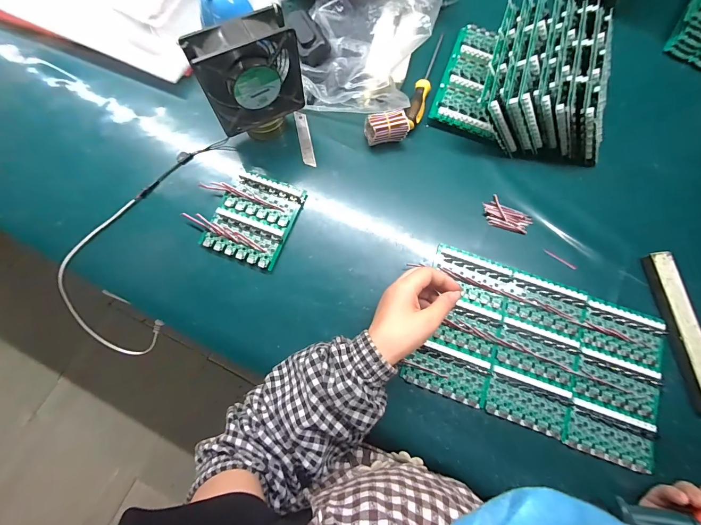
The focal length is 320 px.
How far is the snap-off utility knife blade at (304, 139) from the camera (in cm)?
48.4
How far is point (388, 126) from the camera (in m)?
0.45
